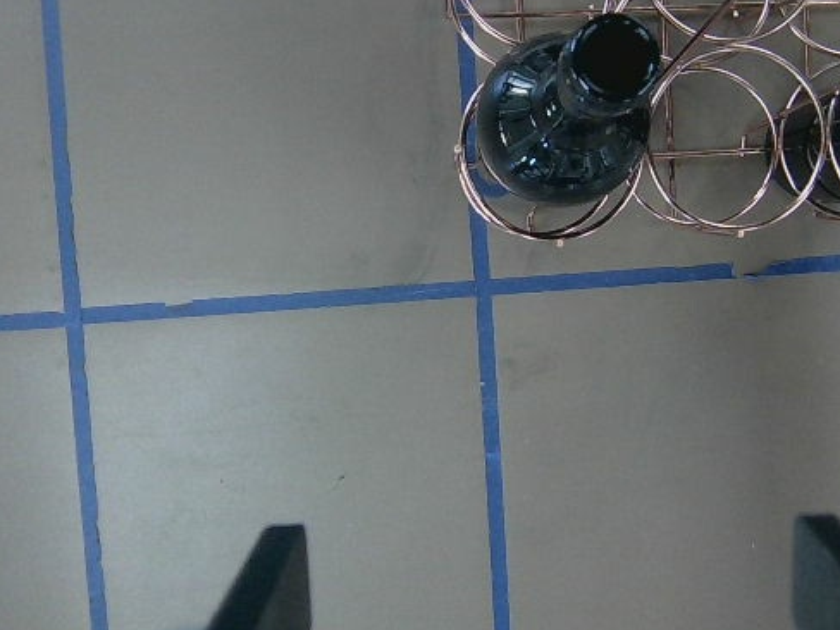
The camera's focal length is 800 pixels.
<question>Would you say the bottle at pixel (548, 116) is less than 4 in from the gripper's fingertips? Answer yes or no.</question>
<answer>No</answer>
